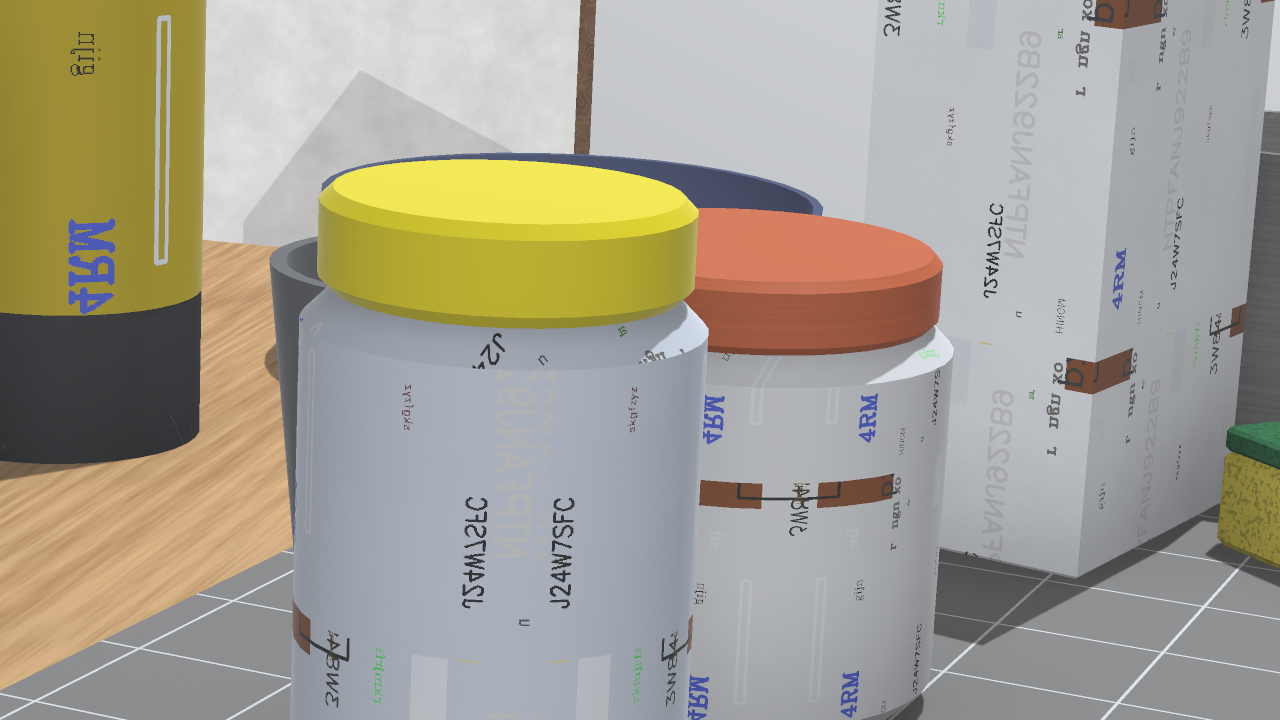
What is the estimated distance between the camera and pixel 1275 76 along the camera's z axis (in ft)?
8.13

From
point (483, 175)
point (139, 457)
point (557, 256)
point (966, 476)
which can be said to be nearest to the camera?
point (557, 256)

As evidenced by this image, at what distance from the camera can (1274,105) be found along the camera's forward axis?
8.144ft

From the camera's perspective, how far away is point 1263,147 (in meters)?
0.89

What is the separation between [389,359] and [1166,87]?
0.36m

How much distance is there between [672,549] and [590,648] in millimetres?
20

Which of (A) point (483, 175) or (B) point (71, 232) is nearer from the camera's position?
(A) point (483, 175)

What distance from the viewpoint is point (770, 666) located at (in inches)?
24.34

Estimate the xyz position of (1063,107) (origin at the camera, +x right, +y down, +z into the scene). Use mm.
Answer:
(100, -60, 732)

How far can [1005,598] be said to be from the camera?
0.73 meters

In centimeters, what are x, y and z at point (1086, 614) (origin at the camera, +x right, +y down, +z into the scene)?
(10.5, 6.0, 72.5)

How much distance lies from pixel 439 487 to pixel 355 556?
1.8 centimetres

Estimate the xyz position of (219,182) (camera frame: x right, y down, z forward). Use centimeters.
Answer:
(-54.0, -22.8, 398.1)

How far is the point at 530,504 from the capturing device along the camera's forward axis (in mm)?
438

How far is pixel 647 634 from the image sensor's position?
454 millimetres

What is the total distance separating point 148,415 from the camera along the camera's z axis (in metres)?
0.82

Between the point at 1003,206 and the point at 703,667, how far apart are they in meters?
0.18

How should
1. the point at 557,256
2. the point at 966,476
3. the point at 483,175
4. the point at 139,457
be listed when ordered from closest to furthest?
the point at 557,256 → the point at 483,175 → the point at 966,476 → the point at 139,457

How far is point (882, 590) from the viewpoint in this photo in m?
0.63

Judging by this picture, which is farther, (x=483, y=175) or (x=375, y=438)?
(x=483, y=175)

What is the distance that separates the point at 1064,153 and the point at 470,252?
328mm

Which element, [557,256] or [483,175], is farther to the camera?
[483,175]

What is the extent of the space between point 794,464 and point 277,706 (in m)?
0.12
